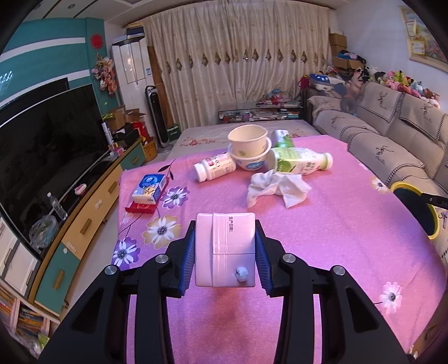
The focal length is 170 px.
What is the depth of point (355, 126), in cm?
121.5
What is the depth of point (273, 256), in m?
0.075
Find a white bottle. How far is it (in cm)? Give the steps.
Pixel: (213, 167)
Edge pixels: (196, 172), (234, 160)
Apparent size = √((234 − 196)² + (172 − 160)²) = 40 px
Physical size ≈ 8.3 cm
Distance = focal length × physical size / apparent size = 170 × 8.3 / 40 = 35.3 cm
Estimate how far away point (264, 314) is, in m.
0.154
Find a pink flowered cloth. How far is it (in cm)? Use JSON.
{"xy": [350, 223], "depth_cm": 23.0}
